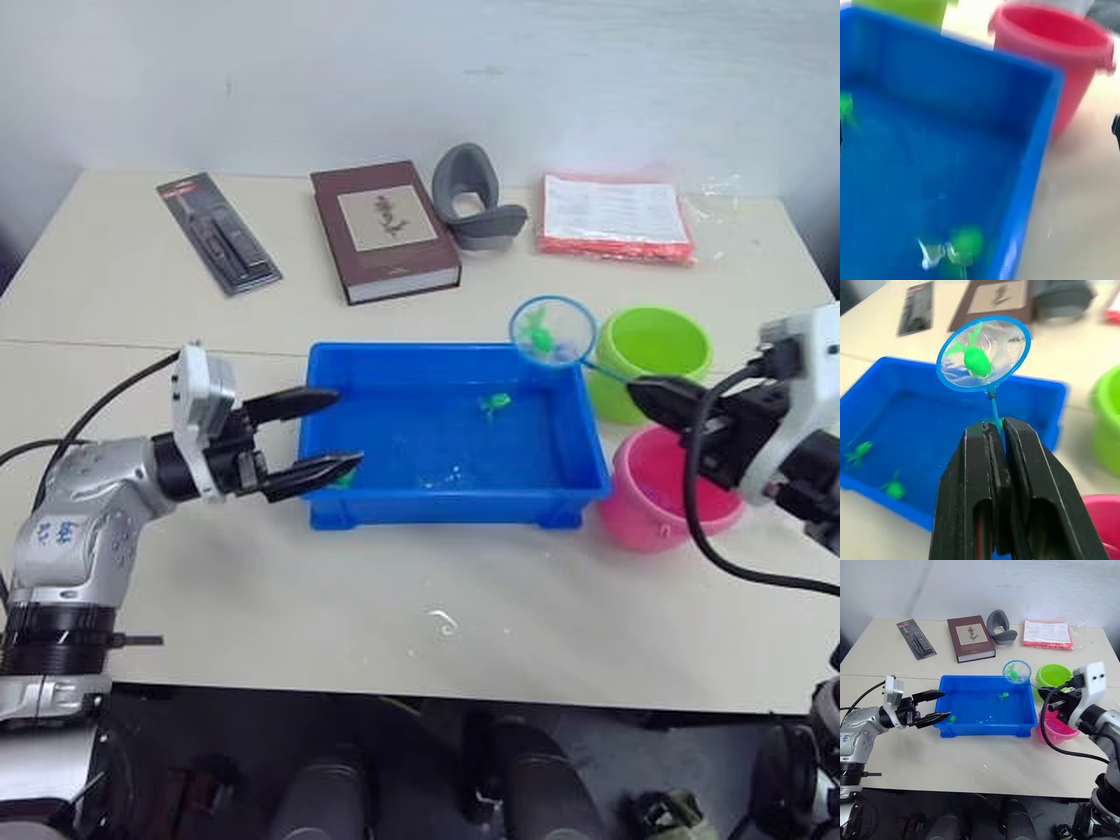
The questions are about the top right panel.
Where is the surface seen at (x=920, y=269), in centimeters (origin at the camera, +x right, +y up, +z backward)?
(-3.2, -6.9, -21.9)

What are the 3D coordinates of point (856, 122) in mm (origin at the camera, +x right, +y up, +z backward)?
(-101, 14, -333)

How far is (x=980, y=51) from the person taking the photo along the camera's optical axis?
32.8 centimetres

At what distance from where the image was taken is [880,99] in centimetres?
36.4

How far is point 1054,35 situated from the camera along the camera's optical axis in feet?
1.381

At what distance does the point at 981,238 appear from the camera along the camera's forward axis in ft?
0.805

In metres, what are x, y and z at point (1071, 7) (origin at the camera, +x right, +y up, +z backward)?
(0.103, 0.151, -0.480)

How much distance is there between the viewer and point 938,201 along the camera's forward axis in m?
0.268

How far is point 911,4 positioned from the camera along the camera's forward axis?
0.372 meters

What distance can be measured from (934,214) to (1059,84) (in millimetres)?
130

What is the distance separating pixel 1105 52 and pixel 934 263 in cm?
23.1

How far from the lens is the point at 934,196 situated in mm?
272

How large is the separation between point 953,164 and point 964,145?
2.8 cm

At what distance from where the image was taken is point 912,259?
223mm

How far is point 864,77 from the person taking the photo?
366 millimetres
